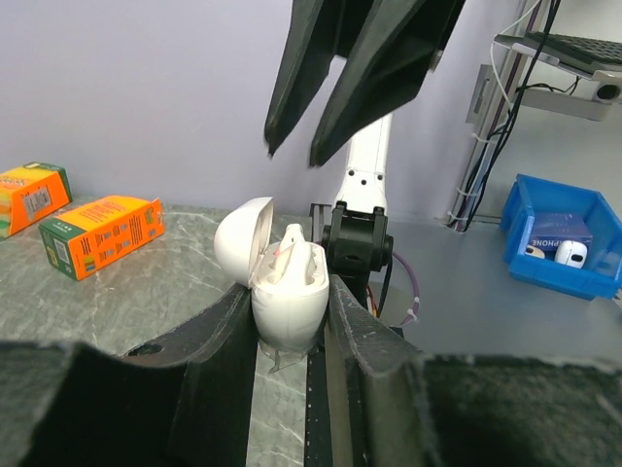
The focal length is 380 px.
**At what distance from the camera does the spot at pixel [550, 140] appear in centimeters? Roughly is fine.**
74 cm

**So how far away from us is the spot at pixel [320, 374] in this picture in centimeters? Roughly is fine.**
44 cm

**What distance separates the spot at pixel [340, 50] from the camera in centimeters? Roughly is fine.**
19 cm

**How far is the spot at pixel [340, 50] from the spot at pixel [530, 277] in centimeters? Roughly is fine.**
58 cm

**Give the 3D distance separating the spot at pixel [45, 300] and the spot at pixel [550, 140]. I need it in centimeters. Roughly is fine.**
90 cm

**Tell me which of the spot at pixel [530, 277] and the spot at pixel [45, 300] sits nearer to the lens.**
The spot at pixel [45, 300]

